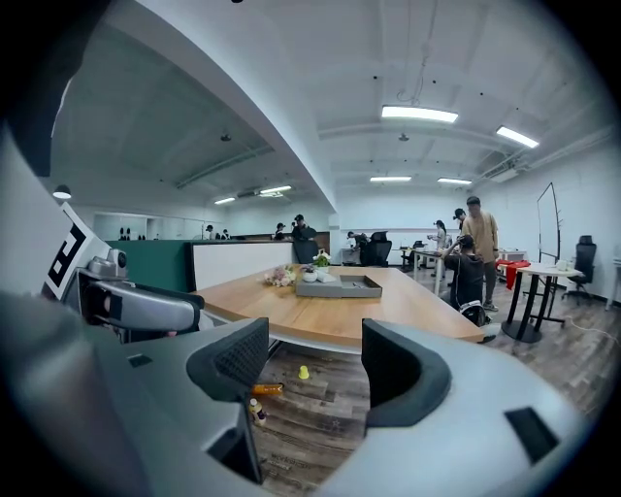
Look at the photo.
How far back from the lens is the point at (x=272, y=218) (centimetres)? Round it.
594 cm
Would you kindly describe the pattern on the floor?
Wood-grain planks
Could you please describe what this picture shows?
A wide-angle view from a gripper shows an office-like room with a wooden table holding a grey tray and flowers, a few items on the floor below, and several people in the background.
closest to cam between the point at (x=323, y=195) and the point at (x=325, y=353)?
the point at (x=325, y=353)
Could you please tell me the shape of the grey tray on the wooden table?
Rectangular
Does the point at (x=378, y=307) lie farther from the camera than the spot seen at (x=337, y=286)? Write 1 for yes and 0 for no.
0
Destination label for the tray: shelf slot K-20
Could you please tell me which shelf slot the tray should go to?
K-20
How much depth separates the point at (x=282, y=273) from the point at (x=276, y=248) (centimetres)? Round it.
51 cm
